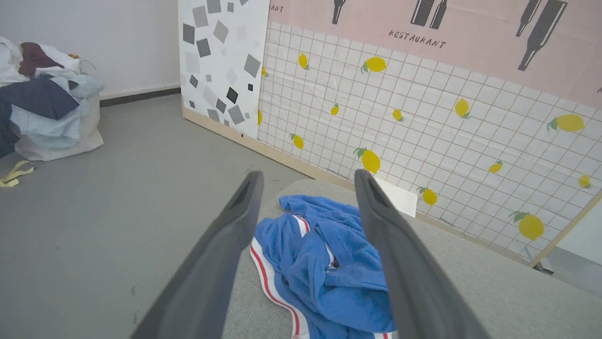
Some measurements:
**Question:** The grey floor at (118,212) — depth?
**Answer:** 76.7 cm

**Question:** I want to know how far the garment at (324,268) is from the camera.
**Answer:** 21.8 cm

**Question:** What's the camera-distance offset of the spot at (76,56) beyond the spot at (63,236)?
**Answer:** 48.0 cm

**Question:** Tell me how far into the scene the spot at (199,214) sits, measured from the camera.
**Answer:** 82.5 cm

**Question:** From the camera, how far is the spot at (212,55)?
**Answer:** 110.5 cm

